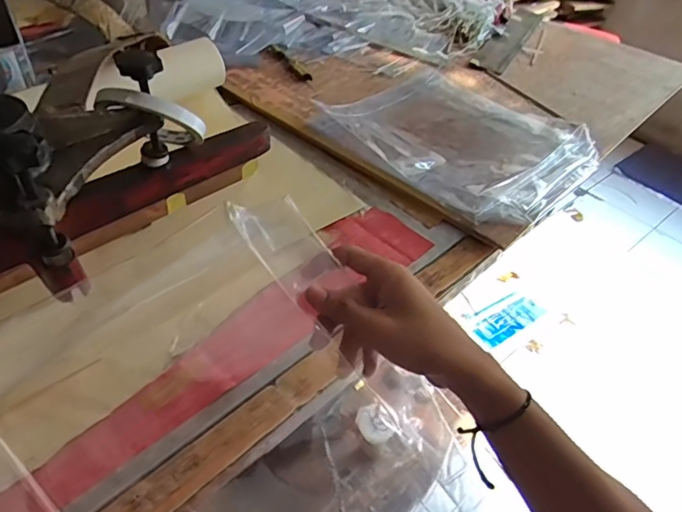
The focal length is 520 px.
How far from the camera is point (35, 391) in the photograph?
16.10 inches

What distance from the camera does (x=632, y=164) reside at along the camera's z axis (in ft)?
6.58

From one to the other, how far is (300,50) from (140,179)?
19.53 inches

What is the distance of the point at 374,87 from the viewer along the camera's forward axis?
80.9 cm

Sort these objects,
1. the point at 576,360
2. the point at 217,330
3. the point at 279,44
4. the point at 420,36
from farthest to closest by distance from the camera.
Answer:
the point at 576,360 > the point at 420,36 > the point at 279,44 > the point at 217,330

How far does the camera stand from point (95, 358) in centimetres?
43.7

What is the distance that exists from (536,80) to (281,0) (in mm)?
510

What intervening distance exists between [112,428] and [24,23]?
31.72 inches

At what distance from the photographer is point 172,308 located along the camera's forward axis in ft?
1.54

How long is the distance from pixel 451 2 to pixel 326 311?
3.069ft

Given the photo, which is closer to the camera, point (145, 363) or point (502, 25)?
point (145, 363)

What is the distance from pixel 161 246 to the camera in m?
0.54

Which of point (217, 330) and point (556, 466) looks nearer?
point (556, 466)

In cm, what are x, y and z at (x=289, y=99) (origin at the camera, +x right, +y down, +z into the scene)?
(-7.6, -22.8, 75.9)

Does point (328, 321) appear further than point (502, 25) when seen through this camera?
No

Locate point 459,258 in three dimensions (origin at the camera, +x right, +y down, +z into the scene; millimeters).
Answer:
(128, 3, 563)

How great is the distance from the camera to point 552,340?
163.3cm

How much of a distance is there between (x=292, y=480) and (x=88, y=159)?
949 mm

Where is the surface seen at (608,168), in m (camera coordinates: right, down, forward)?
(1.065, -0.347, 2.075)

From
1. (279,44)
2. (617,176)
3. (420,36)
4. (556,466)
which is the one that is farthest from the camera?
(617,176)

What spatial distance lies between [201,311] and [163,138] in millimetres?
175

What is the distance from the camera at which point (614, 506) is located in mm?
368

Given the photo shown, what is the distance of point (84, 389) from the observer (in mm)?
417
